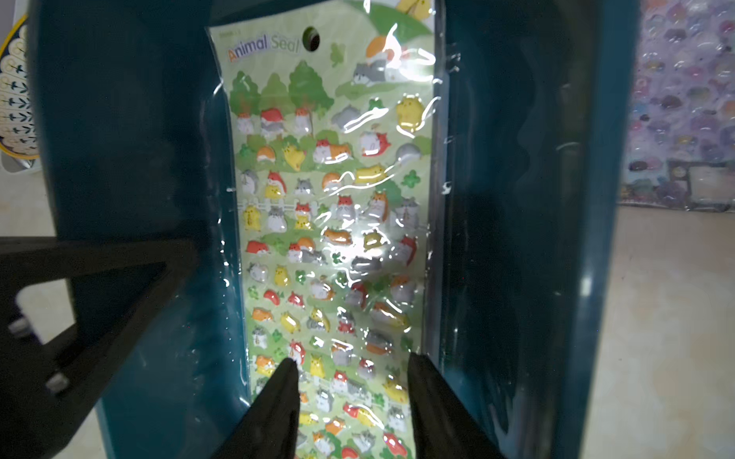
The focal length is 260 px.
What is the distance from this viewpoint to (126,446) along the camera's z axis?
0.403 ft

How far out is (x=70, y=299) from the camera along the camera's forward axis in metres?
0.096

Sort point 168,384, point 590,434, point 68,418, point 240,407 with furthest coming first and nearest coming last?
point 590,434 > point 240,407 > point 168,384 > point 68,418

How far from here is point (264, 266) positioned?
0.483 feet

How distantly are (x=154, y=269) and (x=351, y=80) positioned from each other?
0.119 meters

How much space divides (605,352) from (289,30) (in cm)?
27.4

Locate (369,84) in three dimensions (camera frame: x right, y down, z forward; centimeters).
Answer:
(0.0, -5.4, 10.5)

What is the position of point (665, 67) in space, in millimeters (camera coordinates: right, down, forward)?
(232, -118, 216)

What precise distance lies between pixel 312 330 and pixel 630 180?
0.831 feet

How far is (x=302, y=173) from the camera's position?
4.93 inches

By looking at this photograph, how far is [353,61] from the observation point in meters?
0.104

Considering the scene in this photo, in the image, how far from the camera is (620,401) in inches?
7.65

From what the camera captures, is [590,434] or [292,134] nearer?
[292,134]

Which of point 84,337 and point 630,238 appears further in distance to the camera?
point 630,238

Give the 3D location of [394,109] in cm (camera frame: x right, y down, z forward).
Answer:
(1.1, -4.5, 10.6)

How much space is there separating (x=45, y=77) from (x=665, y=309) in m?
0.360

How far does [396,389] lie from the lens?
0.135 meters

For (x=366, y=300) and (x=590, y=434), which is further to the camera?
(x=590, y=434)

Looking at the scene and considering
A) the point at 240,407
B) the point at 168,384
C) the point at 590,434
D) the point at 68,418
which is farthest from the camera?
the point at 590,434

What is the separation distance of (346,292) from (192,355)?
10.0cm

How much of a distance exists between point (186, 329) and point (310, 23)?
0.159 meters

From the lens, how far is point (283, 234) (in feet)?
0.453

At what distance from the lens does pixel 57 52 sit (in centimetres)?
9.3
